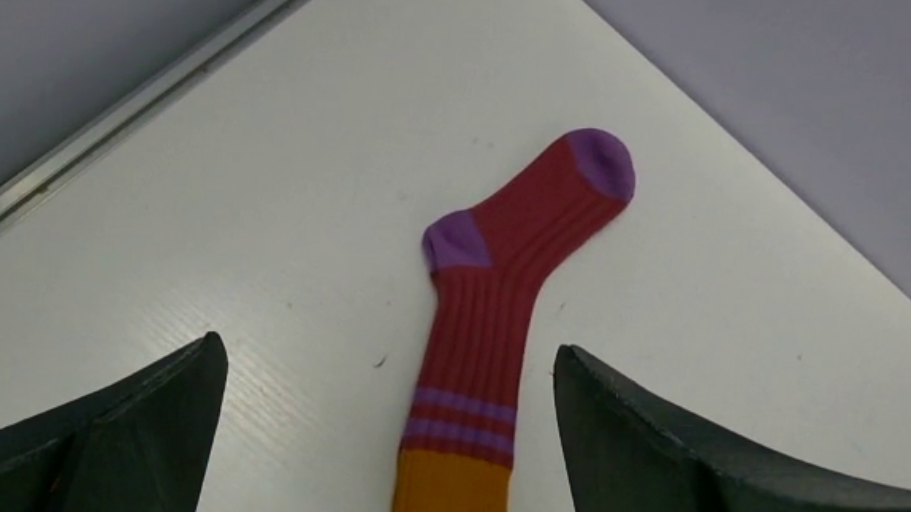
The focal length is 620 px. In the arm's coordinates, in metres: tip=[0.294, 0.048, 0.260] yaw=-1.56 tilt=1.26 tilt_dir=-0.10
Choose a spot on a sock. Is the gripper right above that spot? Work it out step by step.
Sock: pixel (491, 254)
Going straight down, the gripper lands at: (266, 451)
Offset right in the picture ≈ 0.145 m
Offset up in the picture ≈ 0.142 m
Picture right, in the arm's axes = (cos(yaw), sin(yaw)) = (cos(-1.56), sin(-1.56)) = (0.011, -1.000)
Picture up, in the arm's axes = (-sin(yaw), cos(yaw)) = (1.000, 0.011)
Move = offset right × picture right + offset up × picture up = 0.145 × (0.011, -1.000) + 0.142 × (1.000, 0.011) = (0.144, -0.143) m
Target = tip + move = (0.294, 0.048) + (0.144, -0.143) = (0.438, -0.095) m
Length of the move = √(0.144² + (-0.143)²) = 0.203 m
Lined up (within 0.02 m)? 0.203 ≥ 0.02, so no
